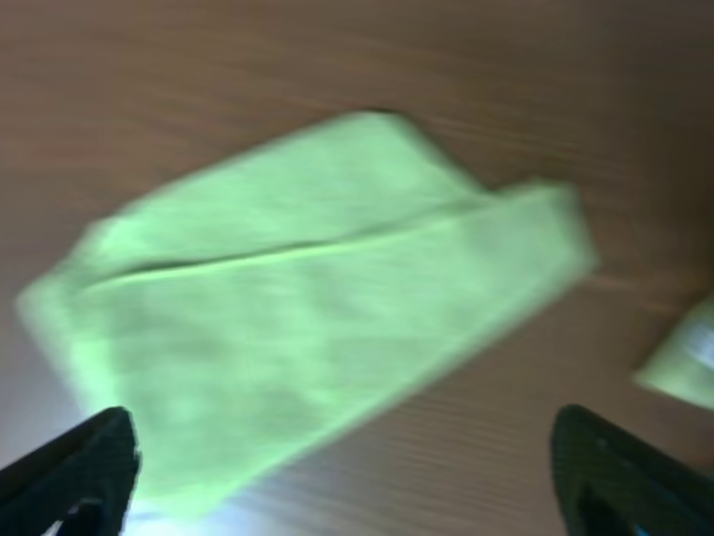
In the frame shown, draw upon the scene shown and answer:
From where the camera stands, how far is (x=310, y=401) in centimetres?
29.2

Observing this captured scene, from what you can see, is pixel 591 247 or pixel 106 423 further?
pixel 591 247

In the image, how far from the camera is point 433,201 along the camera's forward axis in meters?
0.296

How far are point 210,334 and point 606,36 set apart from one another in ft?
0.999

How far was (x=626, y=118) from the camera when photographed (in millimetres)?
300

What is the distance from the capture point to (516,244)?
0.975 feet

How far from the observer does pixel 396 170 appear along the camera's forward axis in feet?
0.972

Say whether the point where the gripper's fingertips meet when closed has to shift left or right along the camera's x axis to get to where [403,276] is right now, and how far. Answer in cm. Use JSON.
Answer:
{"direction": "right", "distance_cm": 3.2}

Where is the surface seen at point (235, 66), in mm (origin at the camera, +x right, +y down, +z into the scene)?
(-75, -125, 296)

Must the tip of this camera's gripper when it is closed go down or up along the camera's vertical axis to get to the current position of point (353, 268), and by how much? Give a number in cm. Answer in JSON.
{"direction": "up", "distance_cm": 3.4}

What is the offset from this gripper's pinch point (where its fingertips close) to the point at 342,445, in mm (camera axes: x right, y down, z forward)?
(-4, 73, 197)

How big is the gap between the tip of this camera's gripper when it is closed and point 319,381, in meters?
0.201

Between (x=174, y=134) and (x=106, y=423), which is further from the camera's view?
(x=174, y=134)

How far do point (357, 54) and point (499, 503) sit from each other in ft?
0.940

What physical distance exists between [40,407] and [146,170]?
15.9 cm

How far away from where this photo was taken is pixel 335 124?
29.6cm

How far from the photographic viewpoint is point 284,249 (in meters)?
0.293

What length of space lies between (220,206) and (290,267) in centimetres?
5.7

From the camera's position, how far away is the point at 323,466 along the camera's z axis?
29.1cm

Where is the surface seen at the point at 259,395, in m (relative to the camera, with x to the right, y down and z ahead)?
(-0.059, 0.077, 0.291)

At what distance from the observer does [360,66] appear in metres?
0.298

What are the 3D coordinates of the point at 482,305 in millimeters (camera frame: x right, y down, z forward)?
(76, 23, 296)

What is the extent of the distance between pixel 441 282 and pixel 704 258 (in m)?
0.160

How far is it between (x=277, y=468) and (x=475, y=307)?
15.4cm
